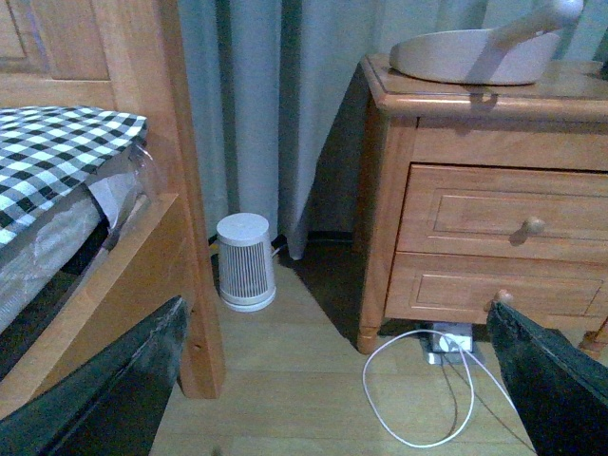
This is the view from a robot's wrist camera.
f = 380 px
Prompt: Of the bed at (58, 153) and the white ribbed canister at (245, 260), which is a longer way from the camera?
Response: It would be the white ribbed canister.

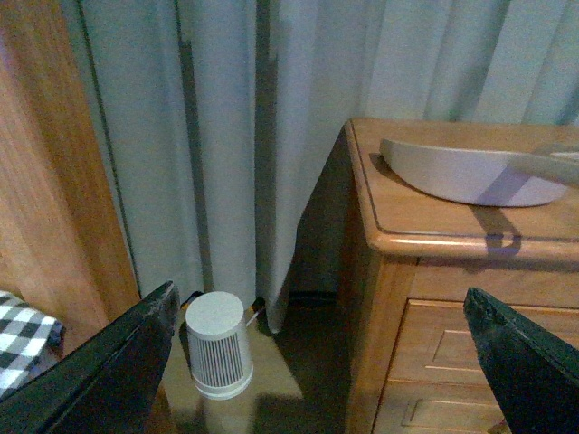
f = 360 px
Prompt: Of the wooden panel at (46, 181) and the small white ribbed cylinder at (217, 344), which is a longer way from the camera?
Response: It would be the small white ribbed cylinder.

